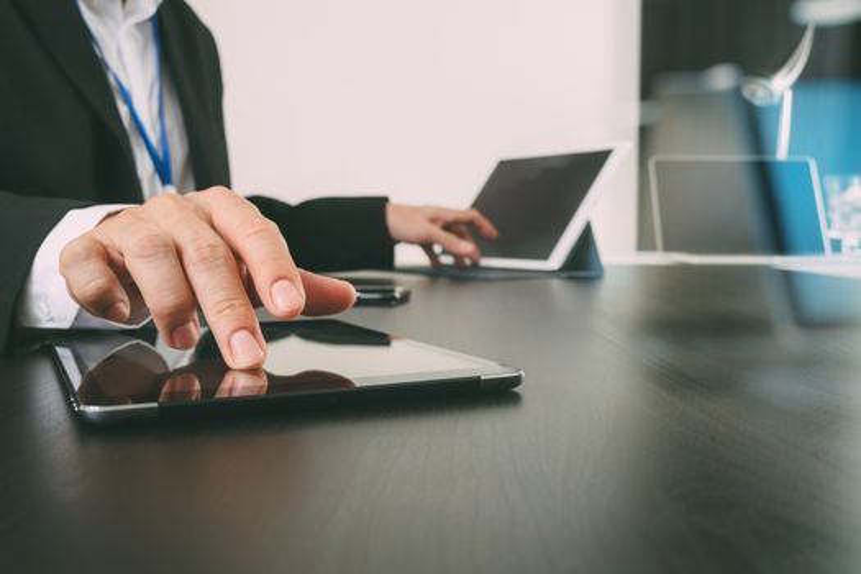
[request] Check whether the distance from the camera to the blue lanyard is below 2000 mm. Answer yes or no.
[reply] Yes.
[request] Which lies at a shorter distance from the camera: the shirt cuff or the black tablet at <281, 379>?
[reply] The black tablet.
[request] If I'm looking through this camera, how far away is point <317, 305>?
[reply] Approx. 599 mm.
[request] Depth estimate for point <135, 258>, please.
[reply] Approx. 578 mm.
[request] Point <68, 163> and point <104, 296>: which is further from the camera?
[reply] Point <68, 163>.
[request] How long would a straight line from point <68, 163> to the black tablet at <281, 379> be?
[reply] Approx. 518 mm.
